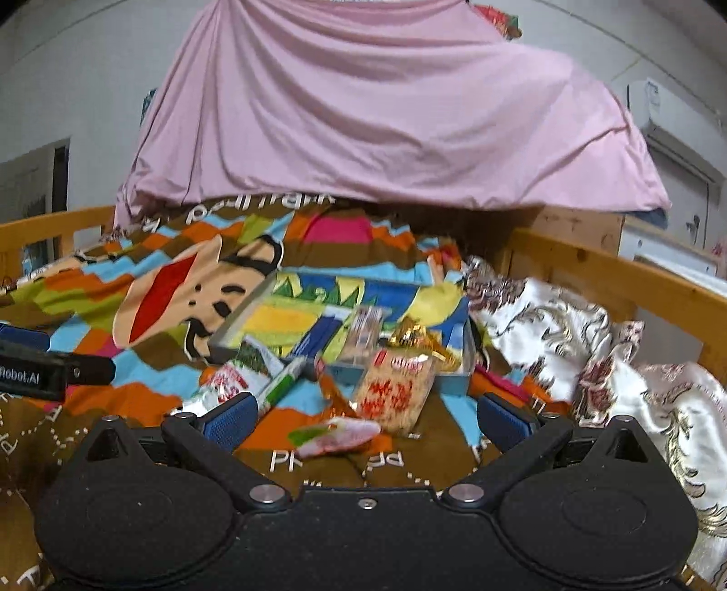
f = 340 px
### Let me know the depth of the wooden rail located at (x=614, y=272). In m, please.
0.405 m.

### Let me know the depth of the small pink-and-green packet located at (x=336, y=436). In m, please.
0.273 m.

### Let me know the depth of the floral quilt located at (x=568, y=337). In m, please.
0.390 m.

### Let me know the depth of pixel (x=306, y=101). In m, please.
0.784 m.

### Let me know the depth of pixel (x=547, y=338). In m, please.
0.401 m.

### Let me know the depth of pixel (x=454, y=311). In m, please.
0.545 m.

